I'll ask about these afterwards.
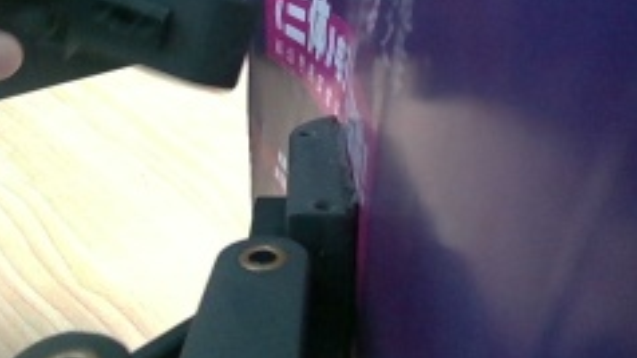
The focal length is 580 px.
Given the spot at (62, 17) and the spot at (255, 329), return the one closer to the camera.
spot at (255, 329)
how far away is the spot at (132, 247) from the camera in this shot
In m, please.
0.364
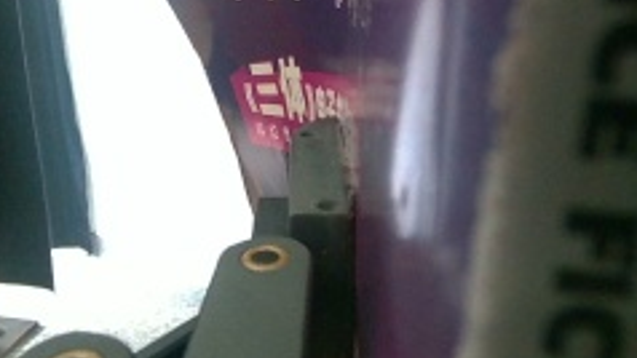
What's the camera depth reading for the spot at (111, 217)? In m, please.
1.993
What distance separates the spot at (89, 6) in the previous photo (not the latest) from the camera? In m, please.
0.121
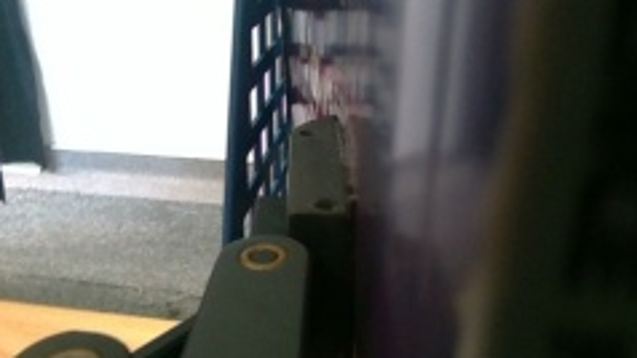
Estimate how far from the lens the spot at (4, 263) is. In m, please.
1.442
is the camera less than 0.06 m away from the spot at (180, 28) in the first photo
No
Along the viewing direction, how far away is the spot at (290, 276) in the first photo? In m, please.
0.074
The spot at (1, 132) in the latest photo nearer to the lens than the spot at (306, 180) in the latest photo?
No
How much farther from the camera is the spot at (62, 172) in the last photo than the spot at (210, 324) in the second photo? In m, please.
1.805
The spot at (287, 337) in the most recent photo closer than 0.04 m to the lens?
No
